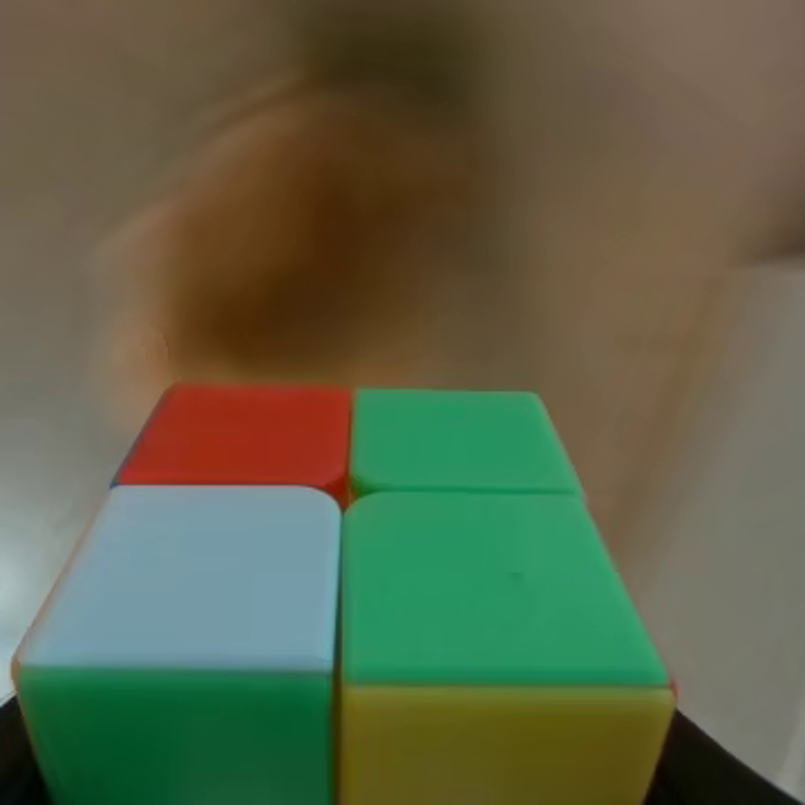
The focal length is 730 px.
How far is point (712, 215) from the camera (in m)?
0.319
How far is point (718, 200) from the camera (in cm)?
32.0
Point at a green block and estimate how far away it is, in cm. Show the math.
Pixel: (486, 595)
Opposite edges: (342, 587), (622, 590)
Apparent size = √((622 − 342)² + (590 − 587)²) = 280 px
True size ≈ 2.4 cm
Distance = focal length × true size / apparent size = 730 × 2.4 / 280 = 6.3 cm
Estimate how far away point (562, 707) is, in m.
0.055
